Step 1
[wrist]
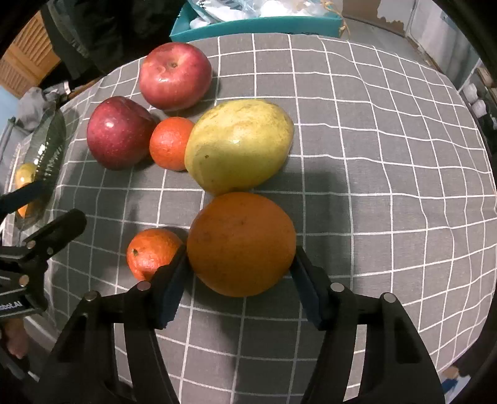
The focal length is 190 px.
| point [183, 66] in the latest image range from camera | 13 centimetres |
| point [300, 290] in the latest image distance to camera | 9 centimetres |
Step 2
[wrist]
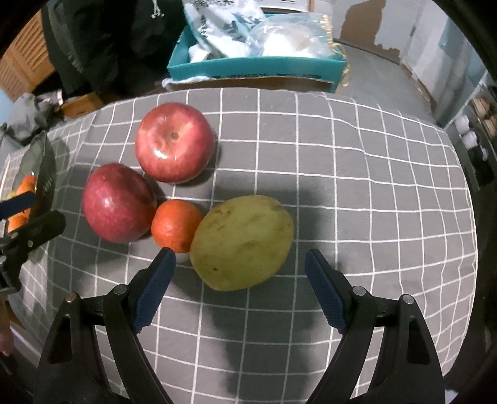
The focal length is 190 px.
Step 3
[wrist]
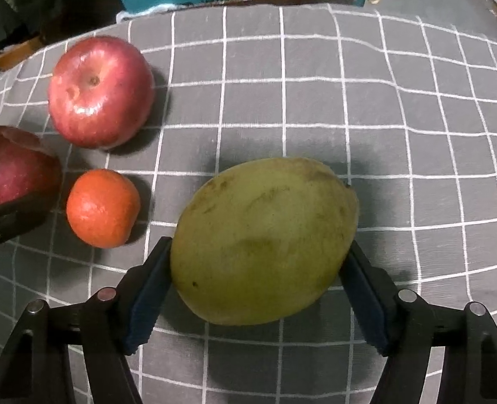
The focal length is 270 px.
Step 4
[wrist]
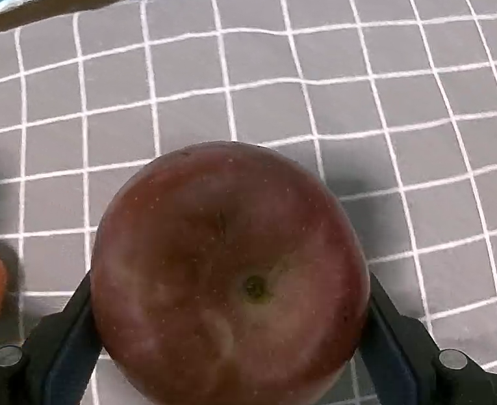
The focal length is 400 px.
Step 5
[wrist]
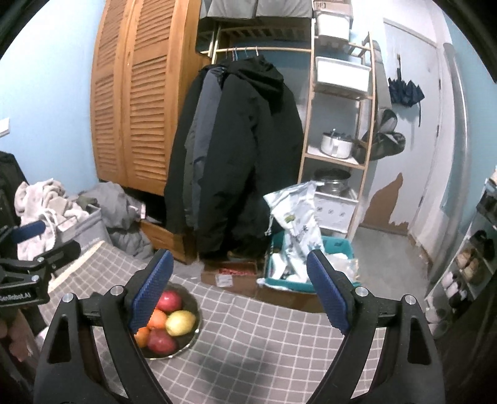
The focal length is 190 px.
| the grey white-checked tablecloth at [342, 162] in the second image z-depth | 18 centimetres |
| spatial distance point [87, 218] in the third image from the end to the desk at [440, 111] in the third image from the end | 23 centimetres |
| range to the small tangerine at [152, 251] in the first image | 11 centimetres |
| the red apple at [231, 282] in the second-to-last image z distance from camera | 8 centimetres |
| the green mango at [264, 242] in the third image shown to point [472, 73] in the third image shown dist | 22 centimetres |
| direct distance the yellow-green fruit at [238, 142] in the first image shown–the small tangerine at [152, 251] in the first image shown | 8 centimetres |
